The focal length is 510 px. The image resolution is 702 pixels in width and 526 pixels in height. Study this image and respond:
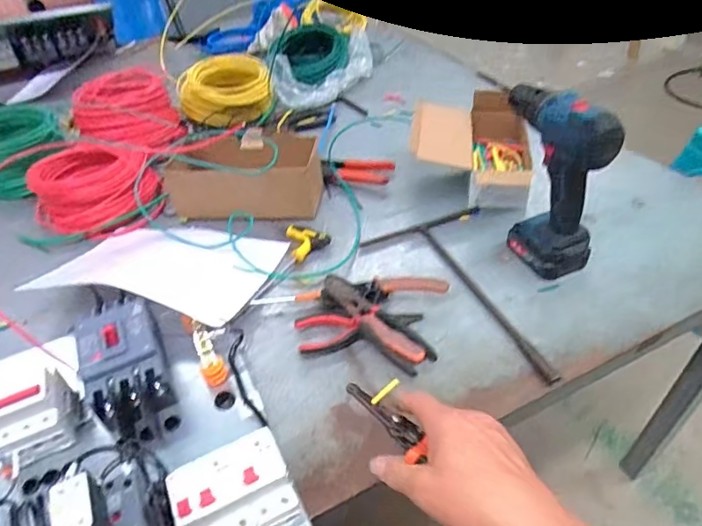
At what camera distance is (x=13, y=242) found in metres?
0.79

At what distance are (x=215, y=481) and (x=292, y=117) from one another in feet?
2.51

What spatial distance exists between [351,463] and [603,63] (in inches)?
100.64

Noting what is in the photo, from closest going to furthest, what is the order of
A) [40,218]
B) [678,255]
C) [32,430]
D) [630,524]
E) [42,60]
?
1. [32,430]
2. [678,255]
3. [40,218]
4. [630,524]
5. [42,60]

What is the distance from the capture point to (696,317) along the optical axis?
1.934 feet

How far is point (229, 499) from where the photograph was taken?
395mm

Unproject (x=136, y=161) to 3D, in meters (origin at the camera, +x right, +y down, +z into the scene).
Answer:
(-0.351, -0.166, 0.829)

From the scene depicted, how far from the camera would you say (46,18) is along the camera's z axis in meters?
1.27

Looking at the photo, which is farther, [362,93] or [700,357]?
[362,93]

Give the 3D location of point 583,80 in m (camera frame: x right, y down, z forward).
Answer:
(1.142, -0.896, 2.484)

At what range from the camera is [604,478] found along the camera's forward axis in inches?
40.74

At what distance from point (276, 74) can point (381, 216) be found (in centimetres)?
48.7

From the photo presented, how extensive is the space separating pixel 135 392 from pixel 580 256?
1.765ft

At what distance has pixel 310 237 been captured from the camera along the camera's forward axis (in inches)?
28.45

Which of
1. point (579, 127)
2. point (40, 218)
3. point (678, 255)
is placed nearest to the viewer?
point (579, 127)

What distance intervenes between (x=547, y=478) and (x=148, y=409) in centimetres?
88.1

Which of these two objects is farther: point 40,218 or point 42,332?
point 40,218

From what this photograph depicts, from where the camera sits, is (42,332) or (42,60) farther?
(42,60)

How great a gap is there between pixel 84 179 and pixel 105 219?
0.258ft

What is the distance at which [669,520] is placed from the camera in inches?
39.17

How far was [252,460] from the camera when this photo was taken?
1.356 ft

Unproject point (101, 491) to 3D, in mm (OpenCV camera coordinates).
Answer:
(-184, 169, 374)

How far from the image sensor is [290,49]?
3.946ft
